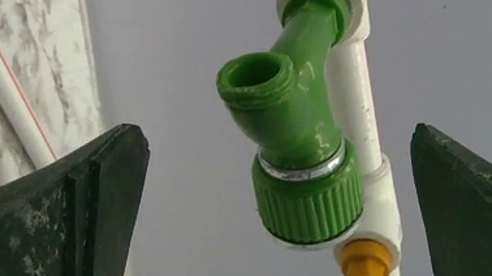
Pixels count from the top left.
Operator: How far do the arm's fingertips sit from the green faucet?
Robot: About 0.8 in.
